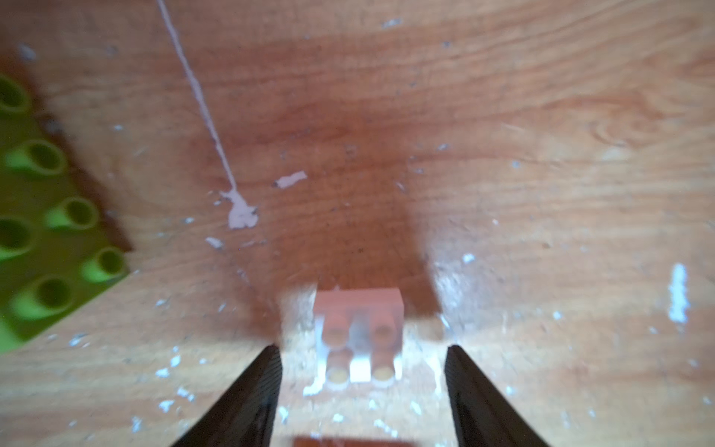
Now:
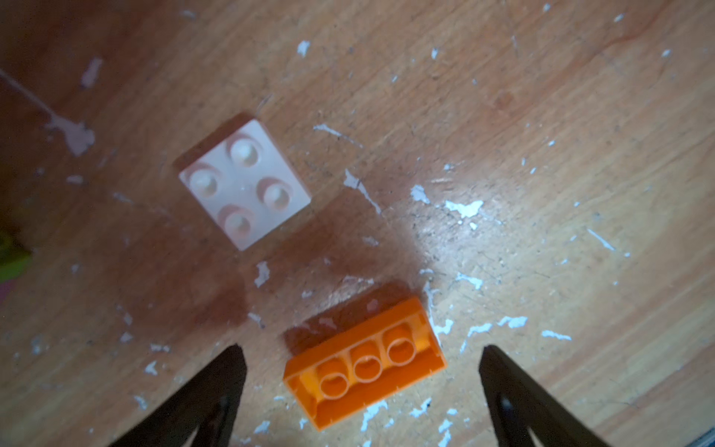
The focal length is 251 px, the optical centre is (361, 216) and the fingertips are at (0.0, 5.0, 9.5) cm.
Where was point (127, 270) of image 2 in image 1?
[205, 327]
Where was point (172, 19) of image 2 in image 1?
[383, 183]
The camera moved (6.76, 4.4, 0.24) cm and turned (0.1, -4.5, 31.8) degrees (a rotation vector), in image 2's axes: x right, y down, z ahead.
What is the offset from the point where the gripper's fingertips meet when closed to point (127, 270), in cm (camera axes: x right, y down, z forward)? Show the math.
Match in image 1: (205, 327)
Lens distortion: small
Corrected for the turn = (205, 327) rotated by (-0.1, 4.5, -31.8) degrees = (308, 382)
Shift in x = 308 - 127 = 181 px
Pixels from centre = 308 - 361 = -53 px
Depth = (focal length · move right - pixels from centre · move ahead) / shift = (251 · 6.76 - (-53) · 0.24) / 181 = (1696.76 - (-12.72)) / 181 = 1709.48 / 181 = 9.4 cm
Right of the camera = (x - centre x) · depth / focal length = (127 - 361) · 9.4 / 251 = -8.8 cm
Down from the camera = (y - centre y) · depth / focal length = (270 - 216) · 9.4 / 251 = 2.0 cm
Offset = (right, down, depth) - fingertips = (-8.8, 2.0, 9.4) - (0.0, 5.0, 9.5) = (-8.8, -3.0, -0.1) cm
Between the fingers? no
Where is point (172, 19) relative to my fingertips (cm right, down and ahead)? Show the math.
Match in image 1: (383, 183)
Lens distortion: small
Corrected for the turn = (383, 183) rotated by (-0.1, 4.5, -31.8) degrees = (381, 171)
Shift in x = 381 - 172 = 209 px
Pixels from centre = 381 - 361 = 20 px
Depth = (focal length · move right - pixels from centre · move ahead) / shift = (251 · 6.76 - 20 · 0.24) / 209 = (1696.76 - 4.8) / 209 = 1691.96 / 209 = 8.1 cm
Right of the camera ≈ -6.2 cm
Down from the camera ≈ -6.0 cm
Offset = (right, down, depth) - fingertips = (-6.2, -6.0, 8.1) - (0.0, 5.0, 9.5) = (-6.2, -11.0, -1.4) cm
Between the fingers? no
